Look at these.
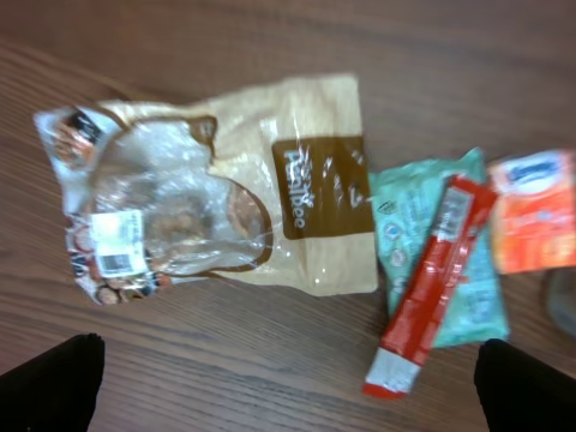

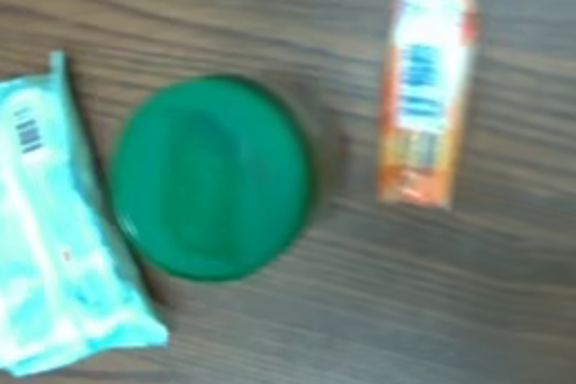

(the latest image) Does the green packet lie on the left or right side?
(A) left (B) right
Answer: (A) left
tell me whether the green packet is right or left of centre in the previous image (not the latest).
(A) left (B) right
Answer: (B) right
